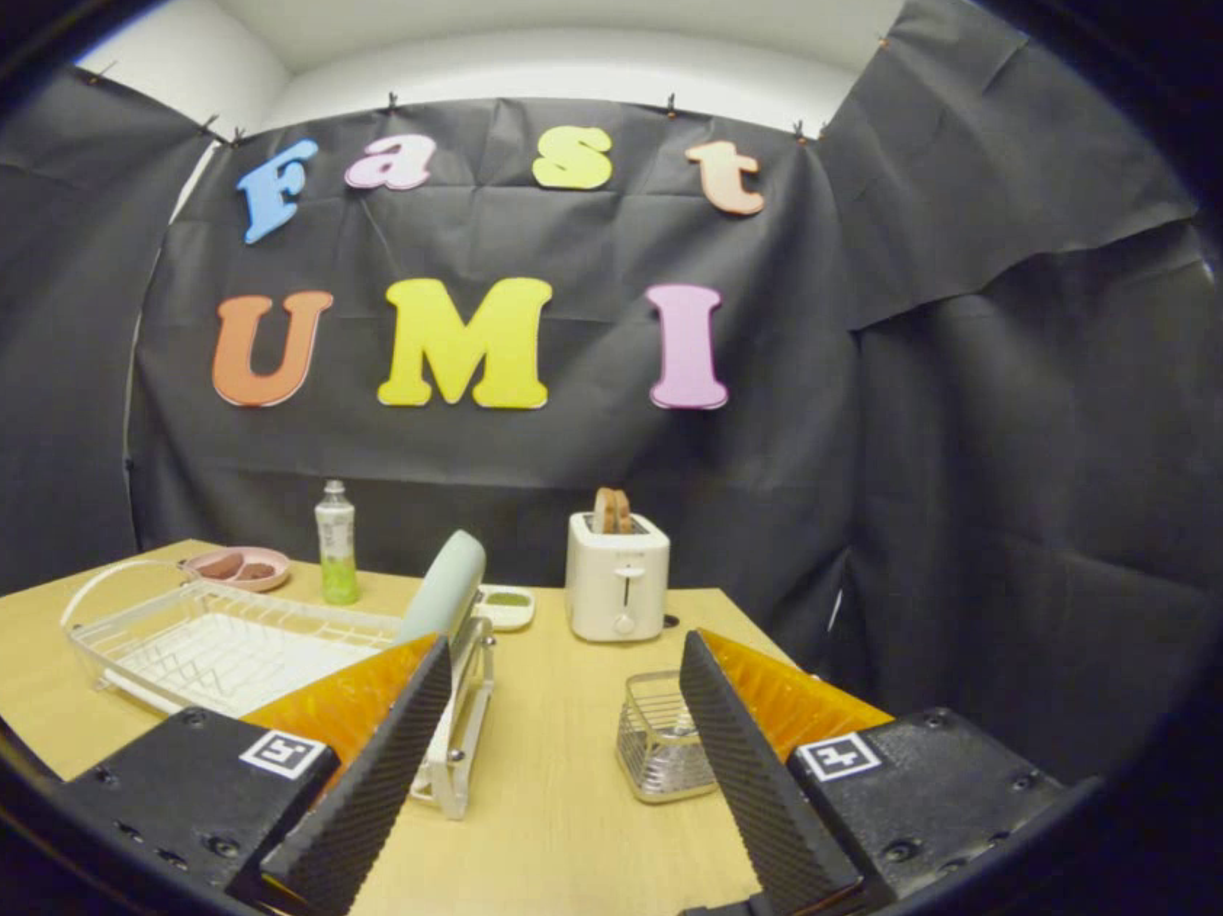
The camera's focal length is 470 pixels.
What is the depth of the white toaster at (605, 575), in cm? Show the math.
Real size ≈ 12.9 cm
Endpoints: (565, 574), (668, 579)
Apparent size = √((668 - 565)² + (579 - 574)²) = 103 px
Distance = focal length · real size / apparent size = 470 · 12.9 / 103 = 58.9 cm
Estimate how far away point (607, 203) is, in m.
0.846
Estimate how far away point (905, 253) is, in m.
0.641
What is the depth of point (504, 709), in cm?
38.4
